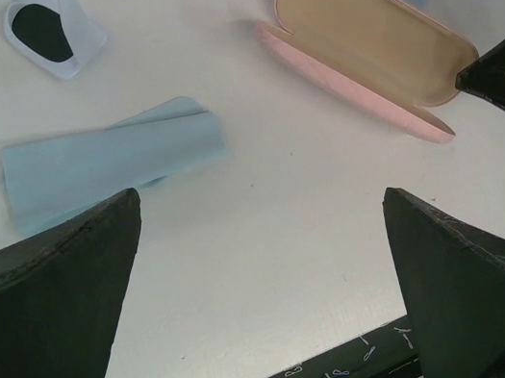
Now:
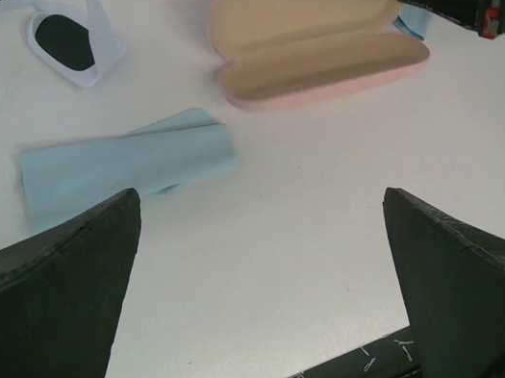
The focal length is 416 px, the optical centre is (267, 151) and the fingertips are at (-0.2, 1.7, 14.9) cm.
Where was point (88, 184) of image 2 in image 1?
[73, 178]
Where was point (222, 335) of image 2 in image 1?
[217, 329]
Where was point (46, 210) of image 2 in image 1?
[30, 207]
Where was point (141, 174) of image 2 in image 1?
[128, 167]
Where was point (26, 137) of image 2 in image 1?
[6, 131]
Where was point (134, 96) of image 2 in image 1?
[117, 86]
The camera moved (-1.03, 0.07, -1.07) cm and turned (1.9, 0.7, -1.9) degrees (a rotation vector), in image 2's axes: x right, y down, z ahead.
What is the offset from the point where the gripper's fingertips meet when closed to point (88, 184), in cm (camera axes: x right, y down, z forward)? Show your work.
In image 1: (73, 178)
Lens distortion: small
Without the rotation = (73, 178) rotated by (-1.9, -0.7, 1.9) degrees = (65, 185)
Parallax in x = 65 - 88 = -23 px
Pixels from centre = 65 - 267 = -202 px
Depth = (focal length * move right - pixels from centre * move ahead) / parallax = (416 * (-1.03) - (-202) * (-1.07)) / (-23) = (-428.48 - 216.14) / (-23) = -644.62 / (-23) = 28.0 cm
Right of the camera = (x - centre x) * depth / focal length = (88 - 267) * 28.0 / 416 = -12.0 cm
Down from the camera = (y - centre y) * depth / focal length = (184 - 151) * 28.0 / 416 = 2.2 cm
From the fingertips = (right, down, depth) - fingertips = (-12.0, 2.2, 28.0) - (-0.2, 1.7, 14.9) = (-11.8, 0.5, 13.1) cm
Between the fingers? no
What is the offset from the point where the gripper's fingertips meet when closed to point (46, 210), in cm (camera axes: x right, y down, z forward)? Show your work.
In image 1: (30, 207)
Lens distortion: small
Without the rotation = (30, 207) rotated by (-1.9, -0.7, 1.9) degrees = (20, 213)
Parallax in x = 20 - 46 = -26 px
Pixels from centre = 20 - 267 = -247 px
Depth = (focal length * move right - pixels from centre * move ahead) / parallax = (416 * (-1.03) - (-247) * (-1.07)) / (-26) = (-428.48 - 264.29) / (-26) = -692.77 / (-26) = 26.6 cm
Right of the camera: about -14.3 cm
Down from the camera: about 3.8 cm
From the fingertips = (right, down, depth) - fingertips = (-14.3, 3.8, 26.6) - (-0.2, 1.7, 14.9) = (-14.1, 2.1, 11.7) cm
Between the fingers? no
